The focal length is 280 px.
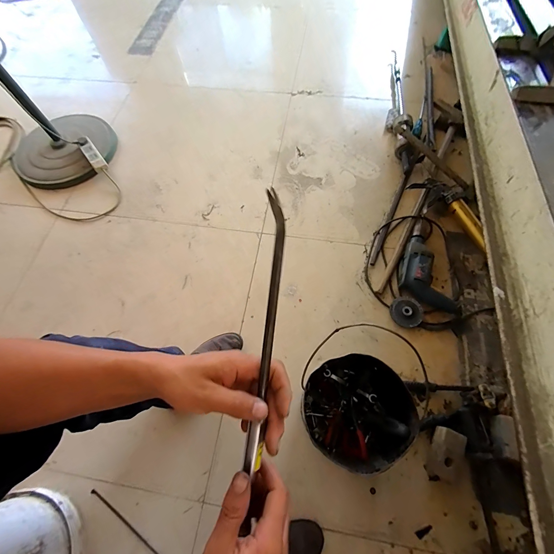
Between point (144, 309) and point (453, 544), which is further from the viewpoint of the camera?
point (144, 309)

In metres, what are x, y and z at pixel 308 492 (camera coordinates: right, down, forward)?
(0.080, 0.540, 0.703)

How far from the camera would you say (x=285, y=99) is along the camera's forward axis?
4.486ft

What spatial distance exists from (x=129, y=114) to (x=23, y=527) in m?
1.572

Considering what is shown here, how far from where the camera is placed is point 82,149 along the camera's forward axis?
117.0cm

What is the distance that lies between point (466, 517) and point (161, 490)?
0.753 m

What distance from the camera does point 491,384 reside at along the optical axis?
79.3cm

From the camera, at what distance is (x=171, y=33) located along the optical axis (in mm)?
1645

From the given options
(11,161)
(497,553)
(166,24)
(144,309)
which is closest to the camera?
(497,553)

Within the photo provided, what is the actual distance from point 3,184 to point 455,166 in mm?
1923

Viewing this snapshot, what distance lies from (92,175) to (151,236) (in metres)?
0.433

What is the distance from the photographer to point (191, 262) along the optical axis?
3.308 feet

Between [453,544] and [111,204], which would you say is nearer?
[453,544]

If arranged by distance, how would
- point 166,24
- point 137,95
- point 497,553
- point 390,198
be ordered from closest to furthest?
point 497,553 → point 390,198 → point 137,95 → point 166,24

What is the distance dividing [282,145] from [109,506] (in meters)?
1.348

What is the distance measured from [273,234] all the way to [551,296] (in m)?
0.781

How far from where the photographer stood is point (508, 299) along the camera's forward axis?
46.0 centimetres

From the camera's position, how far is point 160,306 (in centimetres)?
95.0

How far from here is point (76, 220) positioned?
1.082m

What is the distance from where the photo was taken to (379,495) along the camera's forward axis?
2.278 ft

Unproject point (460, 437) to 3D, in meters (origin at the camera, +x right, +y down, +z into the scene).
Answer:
(0.442, 0.387, 0.674)

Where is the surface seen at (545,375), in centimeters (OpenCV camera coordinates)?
(36.7, 13.5, 38.3)
